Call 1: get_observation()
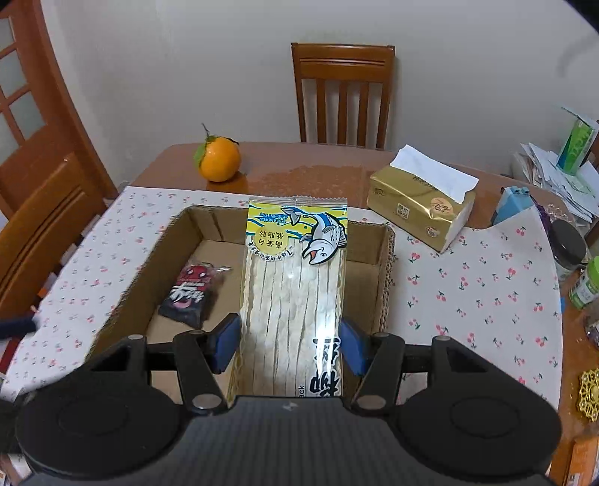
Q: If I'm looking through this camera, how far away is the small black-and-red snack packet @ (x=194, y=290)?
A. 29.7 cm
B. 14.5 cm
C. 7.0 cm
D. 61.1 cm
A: A
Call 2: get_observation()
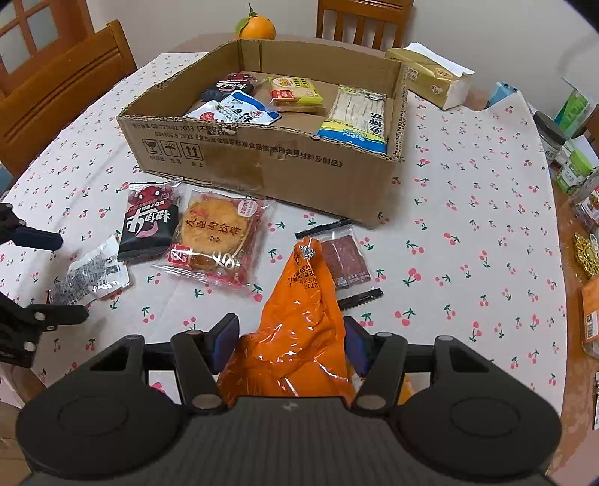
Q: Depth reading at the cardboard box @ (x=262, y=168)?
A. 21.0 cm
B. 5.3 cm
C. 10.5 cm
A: A
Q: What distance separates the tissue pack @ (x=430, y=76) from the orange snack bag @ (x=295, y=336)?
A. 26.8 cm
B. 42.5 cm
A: B
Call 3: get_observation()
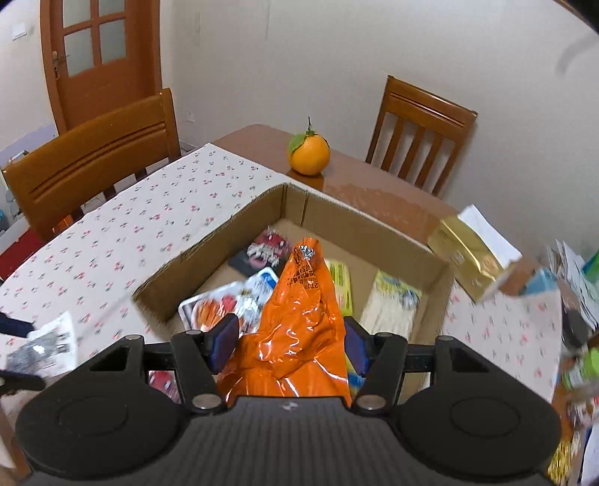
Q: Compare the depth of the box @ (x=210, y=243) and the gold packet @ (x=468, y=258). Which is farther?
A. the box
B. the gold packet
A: B
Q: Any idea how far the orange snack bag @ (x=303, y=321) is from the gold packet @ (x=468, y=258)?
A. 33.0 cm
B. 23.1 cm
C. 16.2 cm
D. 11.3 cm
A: A
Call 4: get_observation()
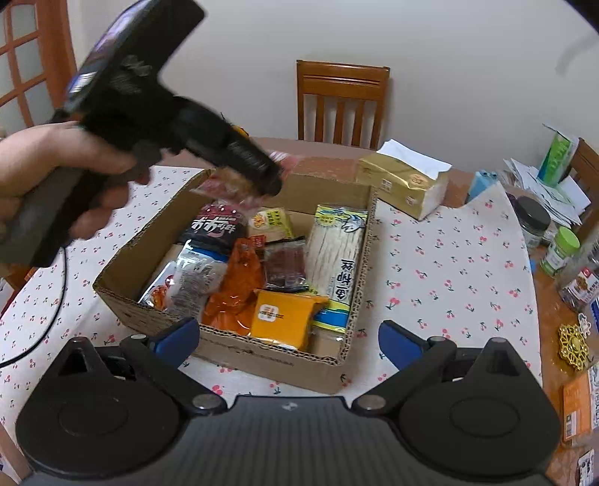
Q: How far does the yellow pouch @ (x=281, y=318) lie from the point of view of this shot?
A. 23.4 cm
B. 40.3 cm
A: A
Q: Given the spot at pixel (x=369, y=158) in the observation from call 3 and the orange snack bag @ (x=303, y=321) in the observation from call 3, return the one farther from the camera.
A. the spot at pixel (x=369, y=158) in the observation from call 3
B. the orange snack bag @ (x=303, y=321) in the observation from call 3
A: A
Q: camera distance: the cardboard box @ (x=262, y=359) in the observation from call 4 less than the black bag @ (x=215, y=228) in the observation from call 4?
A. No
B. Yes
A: B
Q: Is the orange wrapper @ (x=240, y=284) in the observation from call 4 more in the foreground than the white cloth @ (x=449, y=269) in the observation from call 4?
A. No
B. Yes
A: B
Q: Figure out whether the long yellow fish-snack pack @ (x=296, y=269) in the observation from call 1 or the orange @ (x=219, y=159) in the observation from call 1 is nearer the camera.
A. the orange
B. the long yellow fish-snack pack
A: B
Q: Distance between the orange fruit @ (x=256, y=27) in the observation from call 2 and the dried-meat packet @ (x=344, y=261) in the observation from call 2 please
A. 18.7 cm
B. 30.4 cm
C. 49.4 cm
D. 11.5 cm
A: C
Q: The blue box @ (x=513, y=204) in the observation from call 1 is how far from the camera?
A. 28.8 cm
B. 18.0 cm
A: A
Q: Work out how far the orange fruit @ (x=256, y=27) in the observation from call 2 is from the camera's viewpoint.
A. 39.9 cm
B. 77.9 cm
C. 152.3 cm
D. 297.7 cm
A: A
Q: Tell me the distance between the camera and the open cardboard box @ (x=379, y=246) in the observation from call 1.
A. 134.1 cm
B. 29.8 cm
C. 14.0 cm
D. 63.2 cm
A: B
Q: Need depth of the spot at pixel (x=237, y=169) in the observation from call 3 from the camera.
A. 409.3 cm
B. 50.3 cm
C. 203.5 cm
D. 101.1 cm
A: B
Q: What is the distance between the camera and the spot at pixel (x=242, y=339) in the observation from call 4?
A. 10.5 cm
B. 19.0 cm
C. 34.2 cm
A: B
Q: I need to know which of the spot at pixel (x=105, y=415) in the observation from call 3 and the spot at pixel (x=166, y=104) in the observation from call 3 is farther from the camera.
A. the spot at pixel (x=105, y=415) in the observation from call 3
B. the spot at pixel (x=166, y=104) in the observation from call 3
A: B
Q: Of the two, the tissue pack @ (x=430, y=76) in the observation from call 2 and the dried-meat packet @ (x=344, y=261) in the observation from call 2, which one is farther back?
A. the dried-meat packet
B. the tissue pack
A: B
